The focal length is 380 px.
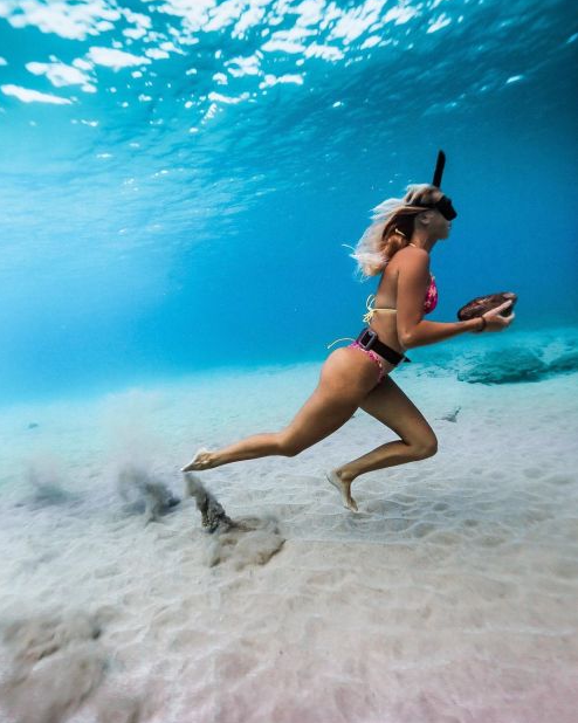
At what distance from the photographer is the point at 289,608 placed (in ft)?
8.72

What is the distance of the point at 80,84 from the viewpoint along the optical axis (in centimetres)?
1269

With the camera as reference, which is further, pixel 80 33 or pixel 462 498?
pixel 80 33

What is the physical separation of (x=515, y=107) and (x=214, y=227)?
24.2 metres

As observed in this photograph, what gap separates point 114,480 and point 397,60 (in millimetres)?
18009

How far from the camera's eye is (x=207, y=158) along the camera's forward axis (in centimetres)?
2032

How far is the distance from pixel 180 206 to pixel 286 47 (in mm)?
15896

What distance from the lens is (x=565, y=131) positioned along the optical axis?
2785 centimetres

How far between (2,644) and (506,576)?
3.46m

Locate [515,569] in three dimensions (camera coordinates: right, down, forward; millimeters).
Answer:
(1704, 1563, 2884)

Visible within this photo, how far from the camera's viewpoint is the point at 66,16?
10.0m

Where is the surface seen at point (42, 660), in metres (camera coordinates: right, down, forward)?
(-1.47, 1.79, 2.29)

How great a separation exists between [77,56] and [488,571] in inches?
624

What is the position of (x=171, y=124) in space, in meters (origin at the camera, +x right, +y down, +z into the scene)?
(-5.05, -10.19, 16.41)

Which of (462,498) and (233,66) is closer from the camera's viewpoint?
(462,498)

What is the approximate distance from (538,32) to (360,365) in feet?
65.2

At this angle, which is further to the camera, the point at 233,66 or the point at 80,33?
the point at 233,66

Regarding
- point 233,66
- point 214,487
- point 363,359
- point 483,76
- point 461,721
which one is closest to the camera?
point 461,721

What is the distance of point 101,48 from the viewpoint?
1138 centimetres

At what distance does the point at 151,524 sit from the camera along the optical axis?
4334 millimetres

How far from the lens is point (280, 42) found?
12.9 m

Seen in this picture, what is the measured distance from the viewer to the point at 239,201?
29627 mm

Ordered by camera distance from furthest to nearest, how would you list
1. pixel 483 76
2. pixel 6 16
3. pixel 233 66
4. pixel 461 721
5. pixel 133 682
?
1. pixel 483 76
2. pixel 233 66
3. pixel 6 16
4. pixel 133 682
5. pixel 461 721
